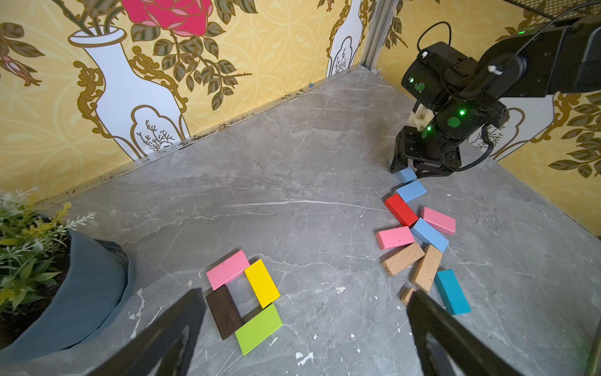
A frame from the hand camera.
For the fingertips to be even with the yellow block located at (x=257, y=274), the arm must advance 165 millimeters.
The pink block located at (x=226, y=272) is positioned to the gripper's left.
In the gripper's forward direction, the gap from the tips to the potted plant located at (x=65, y=273) measures 84 millimeters.
Lining the jaws up with the green block located at (x=264, y=324) requires a translation of 53 millimeters to the left and 210 millimeters down.
